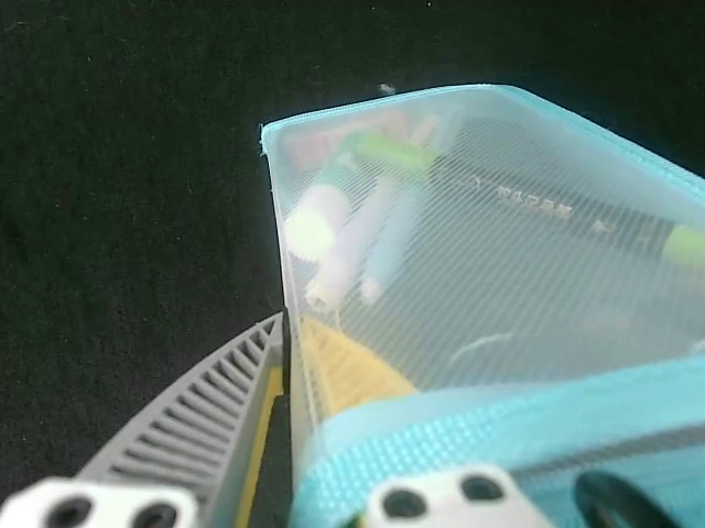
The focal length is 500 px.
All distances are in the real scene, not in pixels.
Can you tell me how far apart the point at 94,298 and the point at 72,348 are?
0.03 metres

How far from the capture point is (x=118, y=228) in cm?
24.5

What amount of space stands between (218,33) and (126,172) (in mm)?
78

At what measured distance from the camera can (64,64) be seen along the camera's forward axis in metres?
0.23

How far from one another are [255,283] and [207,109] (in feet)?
0.28

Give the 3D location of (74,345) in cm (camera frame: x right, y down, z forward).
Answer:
(-13.6, 4.5, 25.7)

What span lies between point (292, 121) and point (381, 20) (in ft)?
0.20

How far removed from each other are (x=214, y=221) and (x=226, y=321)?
51mm

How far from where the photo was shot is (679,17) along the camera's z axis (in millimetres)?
227

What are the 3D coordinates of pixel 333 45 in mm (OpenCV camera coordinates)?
(-3, -97, 231)

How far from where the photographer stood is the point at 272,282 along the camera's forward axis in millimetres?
251

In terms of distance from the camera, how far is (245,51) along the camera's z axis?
23.1 centimetres

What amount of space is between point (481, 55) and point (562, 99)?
43mm

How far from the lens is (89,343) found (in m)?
0.26

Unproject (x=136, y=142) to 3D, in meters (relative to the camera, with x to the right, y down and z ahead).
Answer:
(-0.097, -0.054, 0.238)

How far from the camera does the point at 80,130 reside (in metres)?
0.24

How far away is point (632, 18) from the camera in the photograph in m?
0.23

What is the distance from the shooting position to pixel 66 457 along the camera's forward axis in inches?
10.56
